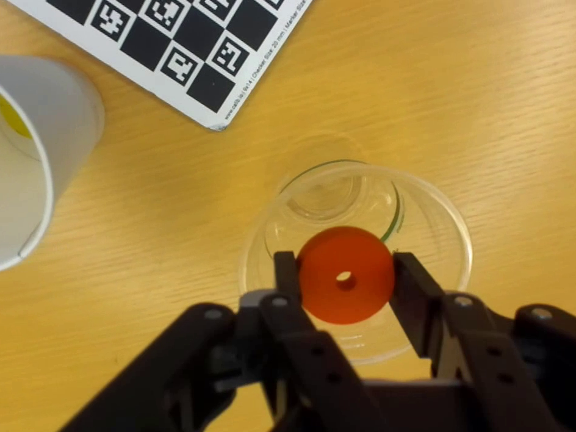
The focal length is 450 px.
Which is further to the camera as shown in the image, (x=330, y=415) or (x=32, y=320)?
(x=32, y=320)

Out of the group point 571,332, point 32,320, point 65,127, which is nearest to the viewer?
point 571,332

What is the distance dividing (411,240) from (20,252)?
0.746ft

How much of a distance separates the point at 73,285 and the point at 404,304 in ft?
0.79

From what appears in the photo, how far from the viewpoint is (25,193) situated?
223mm

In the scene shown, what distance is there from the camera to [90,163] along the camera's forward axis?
268mm

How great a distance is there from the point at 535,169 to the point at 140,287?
270mm

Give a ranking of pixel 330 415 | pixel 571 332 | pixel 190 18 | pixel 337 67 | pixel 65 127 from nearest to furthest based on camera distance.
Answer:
pixel 330 415 → pixel 571 332 → pixel 65 127 → pixel 190 18 → pixel 337 67

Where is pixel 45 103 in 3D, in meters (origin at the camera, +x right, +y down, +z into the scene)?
(-0.095, -0.044, 0.171)

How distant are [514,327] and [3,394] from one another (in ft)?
1.24

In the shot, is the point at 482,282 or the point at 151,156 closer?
the point at 151,156

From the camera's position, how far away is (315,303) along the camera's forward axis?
0.545 feet

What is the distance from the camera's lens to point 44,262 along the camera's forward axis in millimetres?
296

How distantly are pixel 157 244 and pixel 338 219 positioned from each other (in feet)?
0.40

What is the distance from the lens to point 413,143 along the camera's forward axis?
0.28 m

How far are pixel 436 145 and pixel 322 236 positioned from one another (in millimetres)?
144

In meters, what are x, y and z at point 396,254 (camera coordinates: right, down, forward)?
(0.039, 0.014, 0.166)

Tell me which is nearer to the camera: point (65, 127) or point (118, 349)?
point (65, 127)

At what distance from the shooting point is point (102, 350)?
330mm

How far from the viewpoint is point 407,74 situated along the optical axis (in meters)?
0.26

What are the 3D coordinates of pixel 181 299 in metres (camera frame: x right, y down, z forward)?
(-0.076, 0.060, 0.315)

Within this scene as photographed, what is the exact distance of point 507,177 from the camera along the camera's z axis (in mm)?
290

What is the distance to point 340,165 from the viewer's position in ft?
0.90
